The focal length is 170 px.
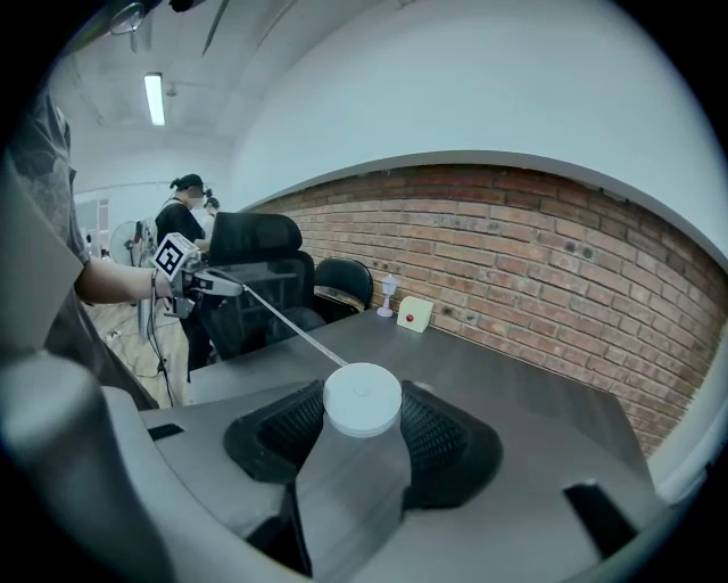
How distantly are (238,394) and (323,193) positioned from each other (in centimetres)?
119.5

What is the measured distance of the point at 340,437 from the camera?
0.25 m

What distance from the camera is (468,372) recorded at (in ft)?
1.46

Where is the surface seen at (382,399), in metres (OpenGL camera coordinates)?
(0.012, -0.069, -0.097)

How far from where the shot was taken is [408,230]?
747 millimetres

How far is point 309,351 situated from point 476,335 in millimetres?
633

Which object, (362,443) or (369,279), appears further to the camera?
(369,279)

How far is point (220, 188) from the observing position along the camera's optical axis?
2.41 m

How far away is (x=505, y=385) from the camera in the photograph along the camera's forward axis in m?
0.38

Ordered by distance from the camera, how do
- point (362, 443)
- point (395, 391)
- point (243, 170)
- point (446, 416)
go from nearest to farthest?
point (446, 416)
point (395, 391)
point (362, 443)
point (243, 170)

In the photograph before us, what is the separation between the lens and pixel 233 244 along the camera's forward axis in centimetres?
48.8

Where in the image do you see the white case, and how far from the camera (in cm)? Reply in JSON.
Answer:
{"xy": [362, 400], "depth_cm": 9.7}

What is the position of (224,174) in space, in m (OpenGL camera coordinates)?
(-2.708, 2.239, -2.399)

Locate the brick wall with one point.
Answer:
[535,252]

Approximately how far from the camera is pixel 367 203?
86.6 cm

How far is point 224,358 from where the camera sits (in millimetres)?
450

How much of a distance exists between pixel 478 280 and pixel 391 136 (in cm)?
68.6

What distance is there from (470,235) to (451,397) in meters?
0.57

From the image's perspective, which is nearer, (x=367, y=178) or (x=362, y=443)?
(x=362, y=443)
